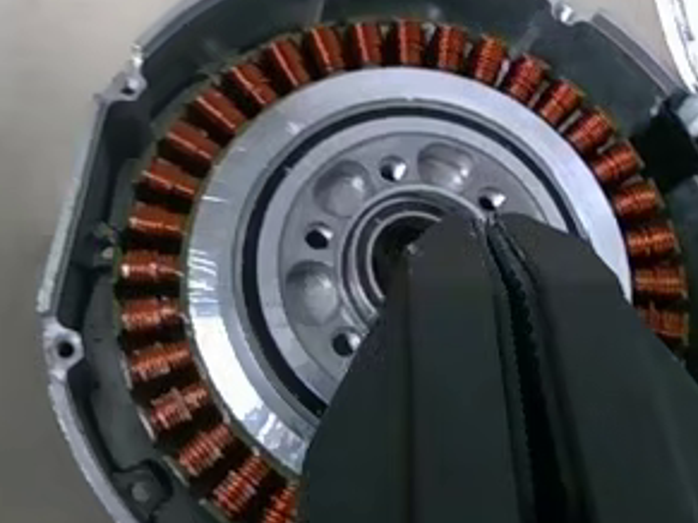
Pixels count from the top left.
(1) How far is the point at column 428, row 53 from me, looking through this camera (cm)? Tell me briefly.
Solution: The point at column 428, row 53 is at a depth of 13 centimetres.
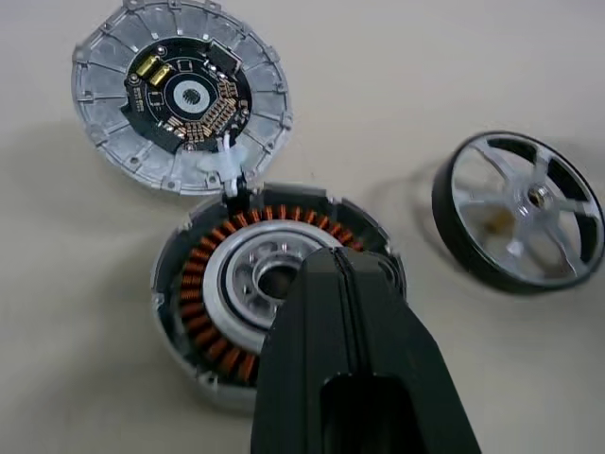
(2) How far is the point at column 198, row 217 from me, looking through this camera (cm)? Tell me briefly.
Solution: The point at column 198, row 217 is at a depth of 15 centimetres.
